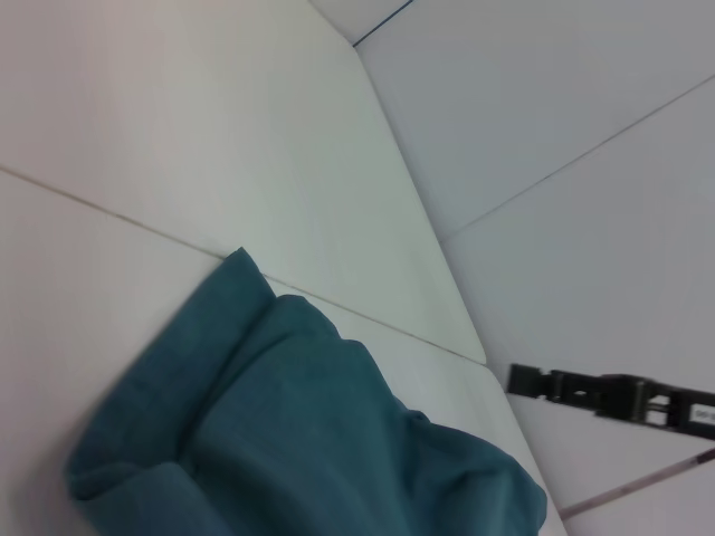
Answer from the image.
| nearest pick (the spot at pixel [208, 357], the spot at pixel [657, 37]) | spot at pixel [208, 357] |
| the spot at pixel [670, 484] distance from viewpoint (centimeters) | 72.2 |
| farther of the spot at pixel [663, 505] and the spot at pixel [397, 217] | spot at pixel [397, 217] |
| the spot at pixel [389, 366] z-depth (centimeters) | 59.1 |
| lens-to-spot at pixel [611, 201] distance (centimeters) | 81.3 |
| range the spot at pixel [657, 37] to the spot at pixel [611, 201] (centimeters) | 20.2 |
